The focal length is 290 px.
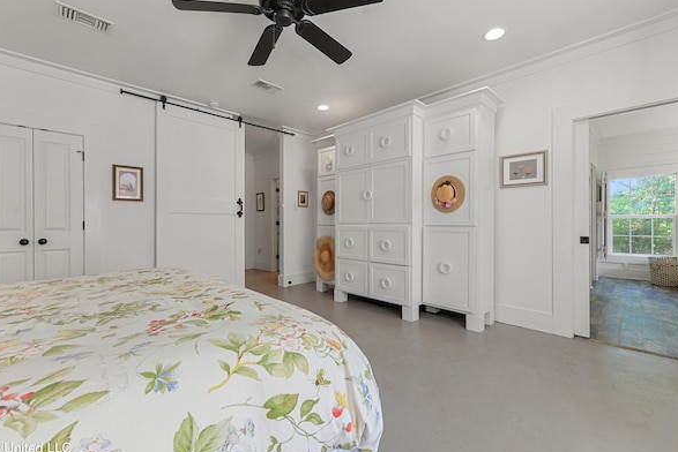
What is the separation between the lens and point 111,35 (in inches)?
95.6

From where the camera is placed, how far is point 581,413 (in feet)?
5.25

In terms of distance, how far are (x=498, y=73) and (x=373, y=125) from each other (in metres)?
1.35

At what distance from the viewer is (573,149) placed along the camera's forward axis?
2.63m

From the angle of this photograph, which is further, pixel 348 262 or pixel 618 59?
pixel 348 262

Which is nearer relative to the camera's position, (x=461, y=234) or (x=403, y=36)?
(x=403, y=36)

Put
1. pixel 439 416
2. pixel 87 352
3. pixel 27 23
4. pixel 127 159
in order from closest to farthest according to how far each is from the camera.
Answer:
pixel 87 352
pixel 439 416
pixel 27 23
pixel 127 159

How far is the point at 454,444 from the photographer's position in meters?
1.40

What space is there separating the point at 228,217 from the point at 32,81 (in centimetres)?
227

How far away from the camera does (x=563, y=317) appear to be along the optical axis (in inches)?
104

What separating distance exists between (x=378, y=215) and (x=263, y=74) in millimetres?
1939

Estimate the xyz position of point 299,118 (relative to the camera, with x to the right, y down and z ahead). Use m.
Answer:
(-0.59, -1.62, 4.39)

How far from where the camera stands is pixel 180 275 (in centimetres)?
190

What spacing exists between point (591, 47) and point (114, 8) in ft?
12.5

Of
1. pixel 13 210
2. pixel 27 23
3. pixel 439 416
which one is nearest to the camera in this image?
pixel 439 416

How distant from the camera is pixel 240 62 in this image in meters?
2.85

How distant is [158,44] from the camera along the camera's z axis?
8.35 feet

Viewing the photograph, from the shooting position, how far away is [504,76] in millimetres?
2985

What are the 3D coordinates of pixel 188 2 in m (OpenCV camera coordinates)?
(-0.85, -1.27, 1.67)

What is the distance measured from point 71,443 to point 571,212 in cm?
335

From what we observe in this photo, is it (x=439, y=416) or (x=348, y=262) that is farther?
(x=348, y=262)

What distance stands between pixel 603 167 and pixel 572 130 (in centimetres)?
398

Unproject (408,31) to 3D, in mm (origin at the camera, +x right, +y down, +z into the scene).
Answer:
(560, -1572, 2364)
